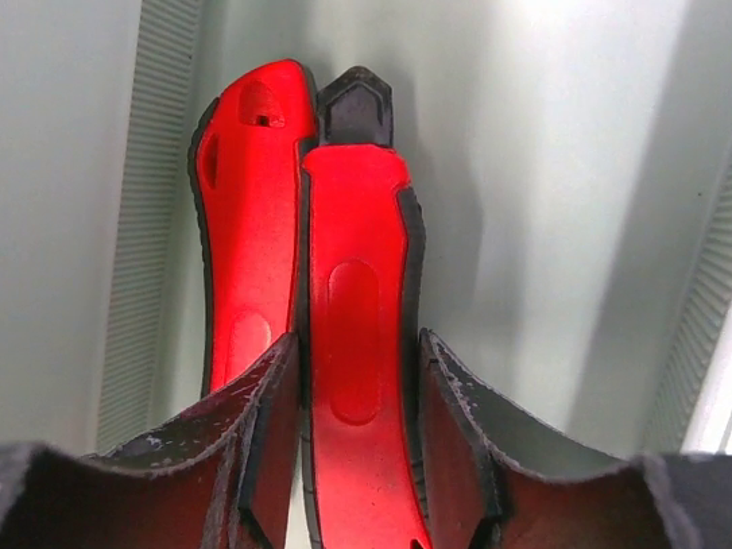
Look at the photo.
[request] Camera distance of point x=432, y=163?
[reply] 145 mm.
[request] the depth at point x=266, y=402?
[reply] 94 mm.
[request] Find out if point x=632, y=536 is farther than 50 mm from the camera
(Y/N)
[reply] N.
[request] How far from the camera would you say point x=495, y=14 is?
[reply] 134 mm.
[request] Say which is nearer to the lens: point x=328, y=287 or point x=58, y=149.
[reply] Point x=58, y=149.
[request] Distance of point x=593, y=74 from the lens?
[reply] 127 mm.
